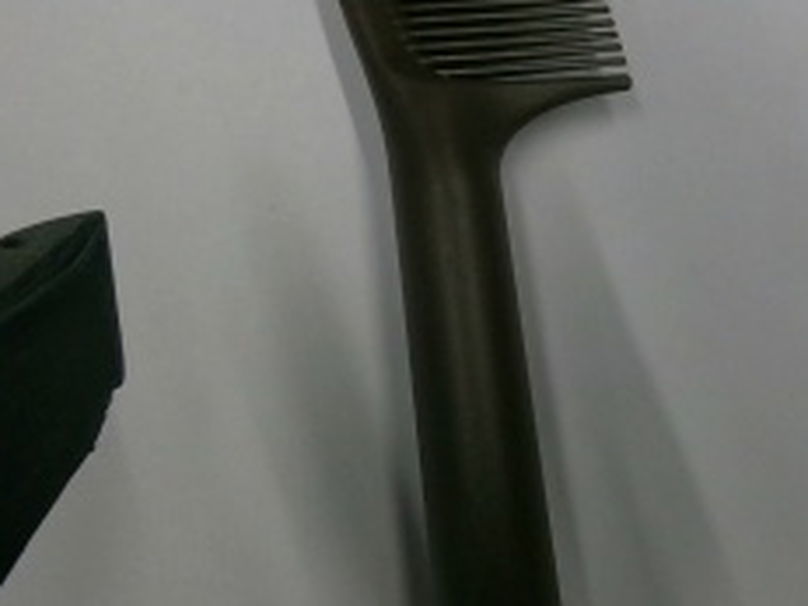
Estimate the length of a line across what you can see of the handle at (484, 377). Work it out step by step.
Physical size ≈ 1.8 cm
Edges: (415, 387), (526, 372)
Size in pixels = √((526 − 415)² + (387 − 372)²) = 112 px
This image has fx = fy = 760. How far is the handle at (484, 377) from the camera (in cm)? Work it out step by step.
Depth = focal length × physical size / size in pixels = 760 × 1.8 / 112 = 12.2 cm
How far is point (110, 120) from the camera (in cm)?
14.5
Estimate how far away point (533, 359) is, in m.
0.13
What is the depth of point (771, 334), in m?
0.13
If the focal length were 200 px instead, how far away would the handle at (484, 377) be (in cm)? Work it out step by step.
Depth = focal length × physical size / size in pixels = 200 × 1.8 / 112 = 3.2 cm
